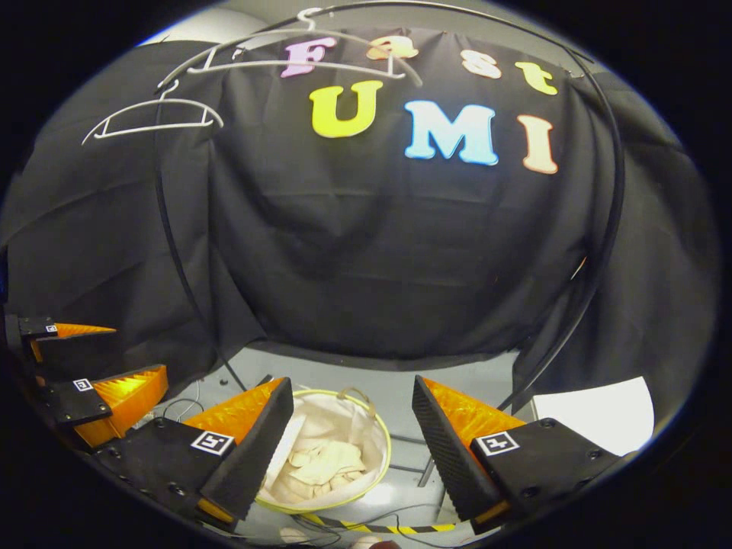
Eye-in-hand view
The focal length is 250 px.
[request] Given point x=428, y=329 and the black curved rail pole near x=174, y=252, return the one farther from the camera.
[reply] Point x=428, y=329.
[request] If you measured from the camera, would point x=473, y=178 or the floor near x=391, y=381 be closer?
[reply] Point x=473, y=178.
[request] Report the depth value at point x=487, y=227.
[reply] 87.1 cm.
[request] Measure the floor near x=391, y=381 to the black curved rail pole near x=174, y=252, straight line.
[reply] 110.0 cm.
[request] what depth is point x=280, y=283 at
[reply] 106.0 cm.
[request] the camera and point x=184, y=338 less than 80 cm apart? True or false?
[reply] False.
